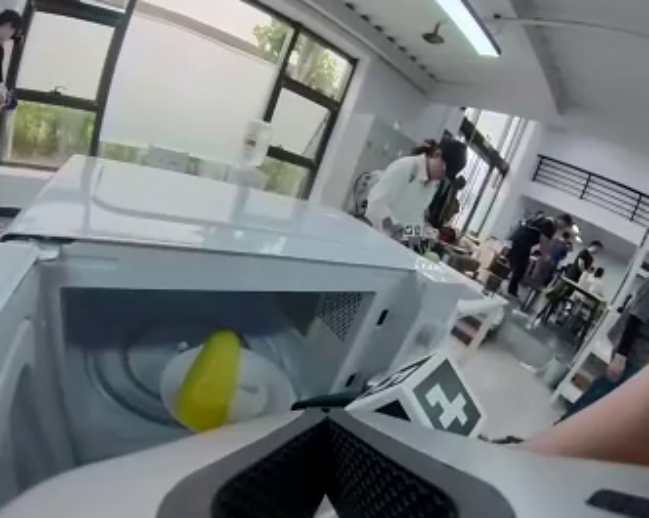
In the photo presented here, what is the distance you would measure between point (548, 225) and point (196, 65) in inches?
206.14

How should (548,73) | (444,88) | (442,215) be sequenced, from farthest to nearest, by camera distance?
(442,215) > (444,88) > (548,73)

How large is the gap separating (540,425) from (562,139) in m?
6.993

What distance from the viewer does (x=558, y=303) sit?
4.009m

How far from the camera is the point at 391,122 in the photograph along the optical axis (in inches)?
156.26

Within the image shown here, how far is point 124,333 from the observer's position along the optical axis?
0.351m

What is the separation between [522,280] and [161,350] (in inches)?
208.98

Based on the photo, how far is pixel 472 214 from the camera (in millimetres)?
6110

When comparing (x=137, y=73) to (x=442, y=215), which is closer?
(x=137, y=73)

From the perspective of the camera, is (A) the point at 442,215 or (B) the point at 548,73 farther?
(A) the point at 442,215

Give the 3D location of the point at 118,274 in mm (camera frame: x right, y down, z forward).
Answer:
(-124, 9, 157)

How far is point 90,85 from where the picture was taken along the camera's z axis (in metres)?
2.147

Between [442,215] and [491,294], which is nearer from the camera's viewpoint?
[491,294]

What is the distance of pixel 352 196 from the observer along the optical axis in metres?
3.647

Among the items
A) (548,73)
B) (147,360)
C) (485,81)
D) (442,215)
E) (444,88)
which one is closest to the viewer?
(147,360)

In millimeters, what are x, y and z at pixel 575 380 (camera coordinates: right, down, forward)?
(2511, 1197, 2311)

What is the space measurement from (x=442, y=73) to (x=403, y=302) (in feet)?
14.750

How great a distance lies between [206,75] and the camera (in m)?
2.748

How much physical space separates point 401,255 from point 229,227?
0.768 feet

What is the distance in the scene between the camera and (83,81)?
6.852ft

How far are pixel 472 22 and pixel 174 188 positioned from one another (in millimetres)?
2557

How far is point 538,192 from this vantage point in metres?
6.285

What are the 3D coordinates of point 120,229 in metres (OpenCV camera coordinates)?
(-0.127, -0.019, 0.163)
